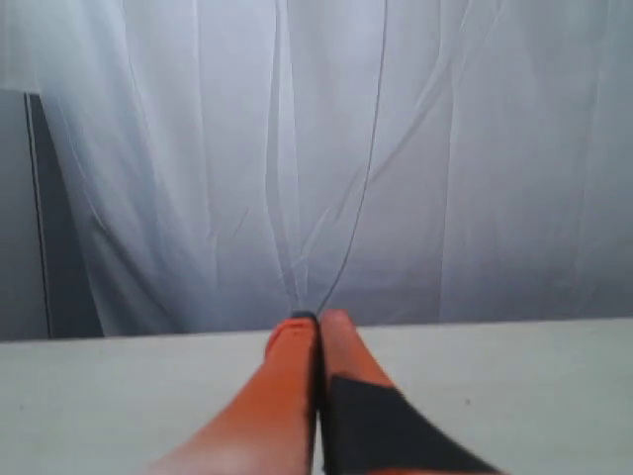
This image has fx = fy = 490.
Point (505, 441) is it farther from camera than point (414, 53)? Yes or no? No.
Compare the depth of point (328, 266) and point (83, 421). Which is farther? Point (328, 266).
Quick one: point (89, 393) or point (414, 277), which is farther out from the camera? Point (414, 277).
Camera distance of point (129, 148)? 81.3 cm.
distance point (83, 421) and point (505, 441) 42.5 cm.
